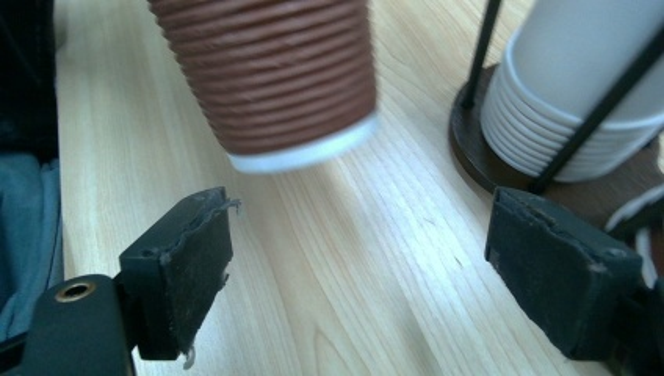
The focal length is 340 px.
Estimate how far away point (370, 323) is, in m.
0.167
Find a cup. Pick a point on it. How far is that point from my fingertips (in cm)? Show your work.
Where the fingertips would meet: pixel (357, 207), depth: about 11.2 cm
Cup: pixel (274, 57), depth: about 9.2 cm
Ahead = object depth - fingertip depth = 9.2 - 11.2 = -2.0 cm
Right of the fingertips: about -2.4 cm
Down from the fingertips: about -4.2 cm
Distance = sqrt(ahead^2 + right^2 + down^2) = sqrt((-2.0)^2 + (-2.4)^2 + (-4.2)^2) = 5.2 cm
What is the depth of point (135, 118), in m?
0.255
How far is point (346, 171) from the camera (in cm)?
20.9
